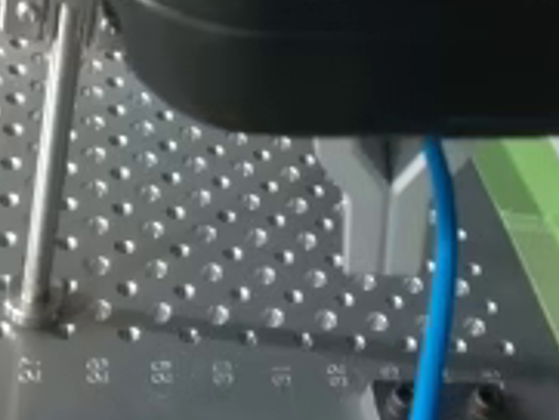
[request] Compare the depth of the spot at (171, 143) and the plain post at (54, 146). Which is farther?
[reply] spot at (171, 143)
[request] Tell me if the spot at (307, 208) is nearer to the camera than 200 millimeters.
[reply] no
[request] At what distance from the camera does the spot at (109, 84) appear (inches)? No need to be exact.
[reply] 16
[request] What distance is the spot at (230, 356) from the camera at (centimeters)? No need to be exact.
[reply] 31
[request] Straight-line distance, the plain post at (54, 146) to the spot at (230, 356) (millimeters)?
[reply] 96
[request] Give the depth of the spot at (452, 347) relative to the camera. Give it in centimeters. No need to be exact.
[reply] 34
